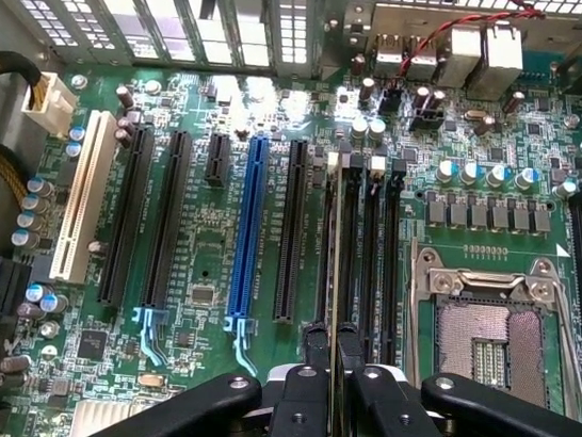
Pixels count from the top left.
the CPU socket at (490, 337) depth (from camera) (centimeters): 18.9
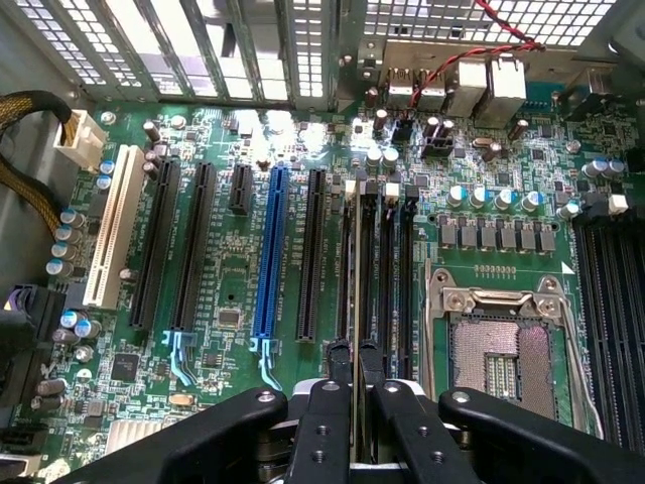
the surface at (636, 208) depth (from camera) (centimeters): 19.8
